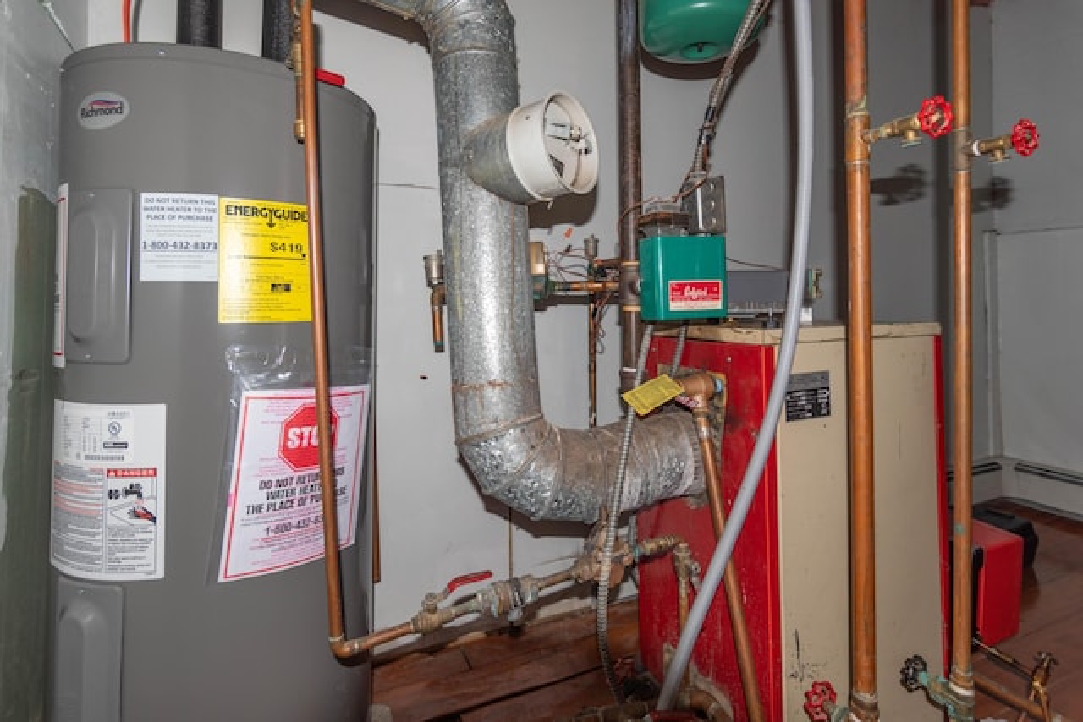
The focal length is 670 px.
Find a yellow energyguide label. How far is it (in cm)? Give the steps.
Pixel: (263, 261)
Edges: (258, 200), (268, 322)
Span in pixels = sqrt((268 - 258)^2 + (322 - 200)^2) = 122 px
Physical span: about 18.1 cm
Distance from the camera = focal length * physical span / span in pixels = 670 * 18.1 / 122 = 99.4 cm
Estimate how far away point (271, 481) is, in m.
1.000
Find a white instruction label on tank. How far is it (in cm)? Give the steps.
Pixel: (290, 479)
Edges: (251, 575), (335, 388)
Span in pixels = sqrt((335 - 251)^2 + (575 - 388)^2) = 205 px
Physical span: about 31.1 cm
Distance from the camera = focal length * physical span / span in pixels = 670 * 31.1 / 205 = 101.6 cm
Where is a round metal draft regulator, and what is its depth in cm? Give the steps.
Pixel: (535, 151)
Edges: (467, 166), (596, 139)
Span in pixels = sqrt((596 - 467)^2 + (166 - 139)^2) = 132 px
Physical span: about 21.0 cm
Distance from the camera = focal length * physical span / span in pixels = 670 * 21.0 / 132 = 106.6 cm
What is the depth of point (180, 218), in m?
0.942
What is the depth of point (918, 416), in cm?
129.6
